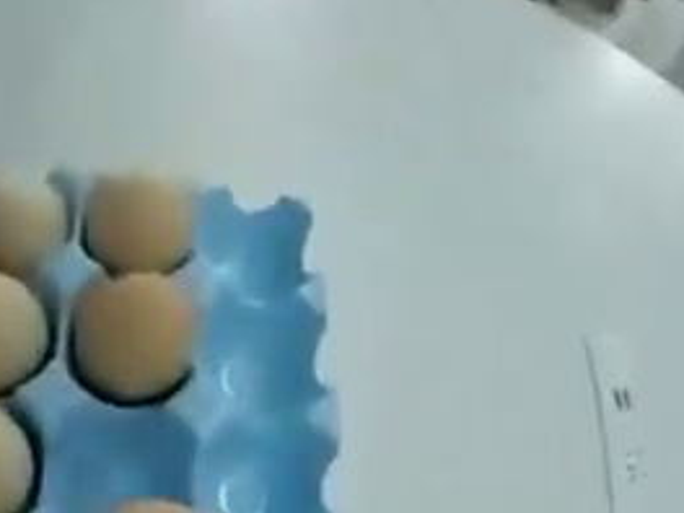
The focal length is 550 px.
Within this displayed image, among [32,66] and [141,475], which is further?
[32,66]

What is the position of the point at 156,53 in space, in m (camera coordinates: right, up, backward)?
(-0.101, 0.122, -0.293)

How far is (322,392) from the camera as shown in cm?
18.6

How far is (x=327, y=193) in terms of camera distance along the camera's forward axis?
28.2 centimetres

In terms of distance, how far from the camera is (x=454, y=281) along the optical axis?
0.942 ft

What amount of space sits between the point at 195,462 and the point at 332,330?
3.91 inches

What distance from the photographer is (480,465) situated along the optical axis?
9.33 inches

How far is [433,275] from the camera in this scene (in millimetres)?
282

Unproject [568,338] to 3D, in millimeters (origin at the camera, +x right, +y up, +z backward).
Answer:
(140, -44, -307)

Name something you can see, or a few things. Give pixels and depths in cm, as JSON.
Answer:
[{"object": "blue egg tray", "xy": [250, 345], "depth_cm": 19.7}]

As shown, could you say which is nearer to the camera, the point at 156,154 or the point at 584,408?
the point at 156,154

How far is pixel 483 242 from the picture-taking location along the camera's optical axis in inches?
12.33

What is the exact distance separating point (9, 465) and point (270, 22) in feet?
1.060

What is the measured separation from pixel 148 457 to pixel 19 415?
4.4cm

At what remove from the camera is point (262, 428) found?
17.7cm

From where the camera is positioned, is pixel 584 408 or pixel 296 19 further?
pixel 296 19

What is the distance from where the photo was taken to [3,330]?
13.6 cm
